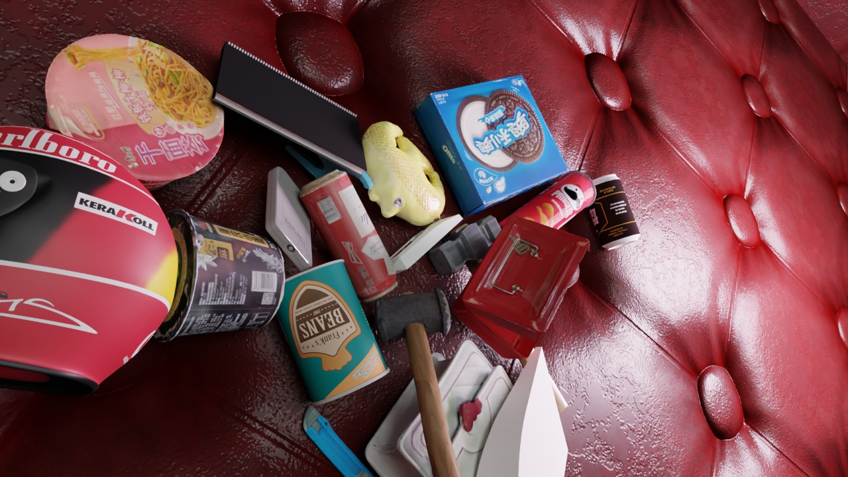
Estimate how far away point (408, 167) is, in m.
0.85
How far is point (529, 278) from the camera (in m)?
0.79
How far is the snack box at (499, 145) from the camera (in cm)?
102.3
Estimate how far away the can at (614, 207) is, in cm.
113.2
